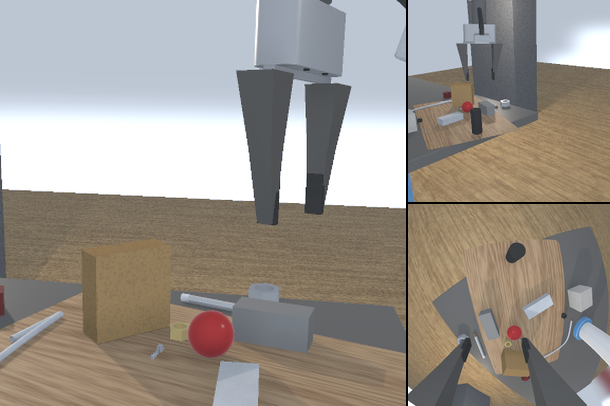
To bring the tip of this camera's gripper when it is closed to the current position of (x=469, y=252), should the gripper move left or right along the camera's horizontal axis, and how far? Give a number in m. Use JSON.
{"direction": "left", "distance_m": 0.073}

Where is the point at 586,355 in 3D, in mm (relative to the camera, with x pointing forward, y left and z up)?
(384, -422, -268)

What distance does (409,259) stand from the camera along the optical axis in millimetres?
652

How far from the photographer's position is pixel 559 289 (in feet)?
0.843

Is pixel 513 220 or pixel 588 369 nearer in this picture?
pixel 588 369

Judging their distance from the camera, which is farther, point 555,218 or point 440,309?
point 555,218

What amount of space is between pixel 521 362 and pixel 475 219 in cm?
110.2

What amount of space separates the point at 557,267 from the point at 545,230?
34.44 inches

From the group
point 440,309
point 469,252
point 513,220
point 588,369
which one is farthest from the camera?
point 513,220

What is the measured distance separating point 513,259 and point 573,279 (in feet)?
0.660

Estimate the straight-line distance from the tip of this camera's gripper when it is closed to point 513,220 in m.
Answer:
1.035

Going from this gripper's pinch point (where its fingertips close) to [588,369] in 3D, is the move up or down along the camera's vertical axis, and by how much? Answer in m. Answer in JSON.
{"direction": "down", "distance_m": 0.401}

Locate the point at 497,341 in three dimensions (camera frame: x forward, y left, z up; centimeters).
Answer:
(27.8, 3.4, -10.4)

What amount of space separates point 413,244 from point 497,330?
1322 mm

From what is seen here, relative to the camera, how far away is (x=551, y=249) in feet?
0.735

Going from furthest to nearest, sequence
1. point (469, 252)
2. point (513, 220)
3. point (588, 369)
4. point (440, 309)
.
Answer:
point (513, 220) > point (588, 369) > point (440, 309) > point (469, 252)

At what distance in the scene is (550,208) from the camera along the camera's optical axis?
694 mm

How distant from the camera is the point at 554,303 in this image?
267 millimetres

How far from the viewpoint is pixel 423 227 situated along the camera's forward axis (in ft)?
1.890

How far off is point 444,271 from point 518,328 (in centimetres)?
89.9

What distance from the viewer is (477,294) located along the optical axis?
0.770 ft

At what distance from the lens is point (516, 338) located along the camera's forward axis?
9.35 inches

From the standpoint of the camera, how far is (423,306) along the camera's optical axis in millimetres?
835

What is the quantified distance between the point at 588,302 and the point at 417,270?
1333mm

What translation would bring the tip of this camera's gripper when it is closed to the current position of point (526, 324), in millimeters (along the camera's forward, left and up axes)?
(134, -66, 2)

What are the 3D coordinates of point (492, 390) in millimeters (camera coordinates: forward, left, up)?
(1364, 271, -1551)
